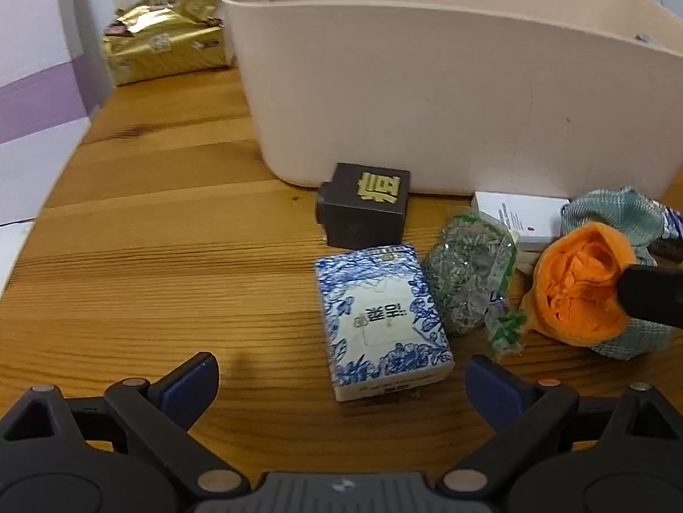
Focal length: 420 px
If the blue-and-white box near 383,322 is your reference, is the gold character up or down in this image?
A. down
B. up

B

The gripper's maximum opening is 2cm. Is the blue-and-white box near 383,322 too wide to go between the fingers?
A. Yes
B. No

A

